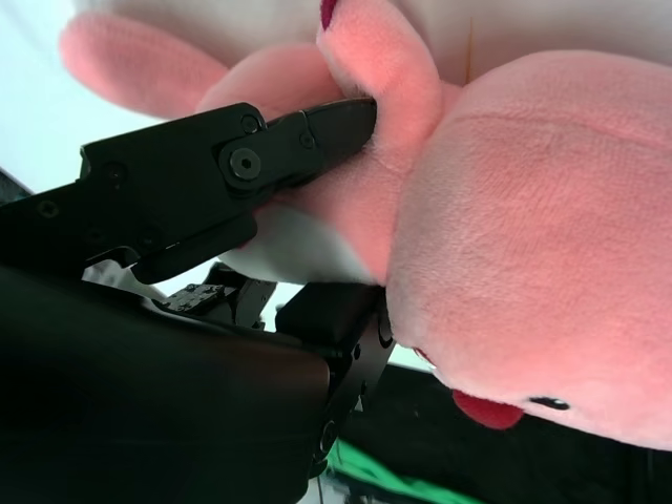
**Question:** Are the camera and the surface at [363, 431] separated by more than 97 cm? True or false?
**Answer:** false

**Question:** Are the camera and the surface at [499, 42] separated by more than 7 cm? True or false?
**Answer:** true

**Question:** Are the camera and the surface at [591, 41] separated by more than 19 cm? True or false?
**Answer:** false

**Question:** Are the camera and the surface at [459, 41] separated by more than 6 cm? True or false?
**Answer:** true

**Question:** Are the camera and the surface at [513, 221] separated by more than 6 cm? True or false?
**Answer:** true

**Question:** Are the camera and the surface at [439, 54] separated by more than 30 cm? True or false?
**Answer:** false

